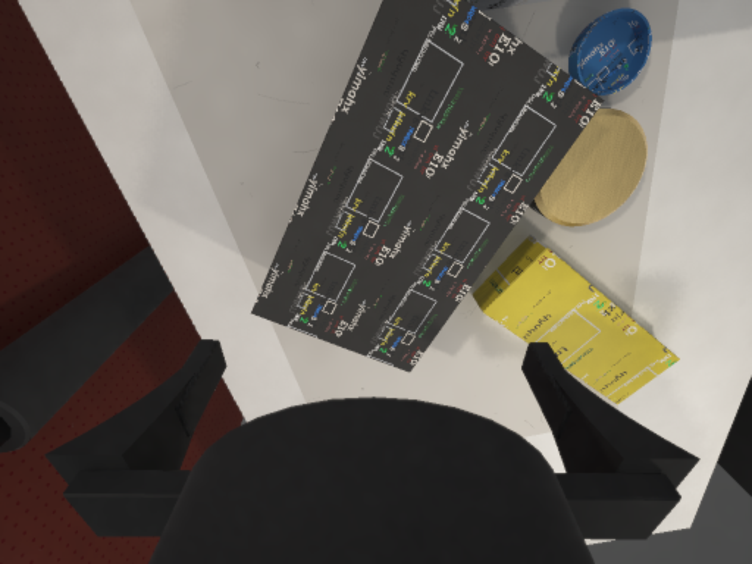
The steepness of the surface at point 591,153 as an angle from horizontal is 0°.
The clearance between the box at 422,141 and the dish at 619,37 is 0.8 inches.
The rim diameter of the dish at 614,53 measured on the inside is 1.8 inches.
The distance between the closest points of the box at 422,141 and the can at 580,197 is 0.2 inches.
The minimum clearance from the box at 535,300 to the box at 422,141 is 1.8 inches.
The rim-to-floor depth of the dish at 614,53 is 0.5 inches.
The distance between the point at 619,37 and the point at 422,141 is 6.8 inches.
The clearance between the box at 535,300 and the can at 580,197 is 0.8 inches.
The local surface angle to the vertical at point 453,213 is 90°.
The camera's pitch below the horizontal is 62°.
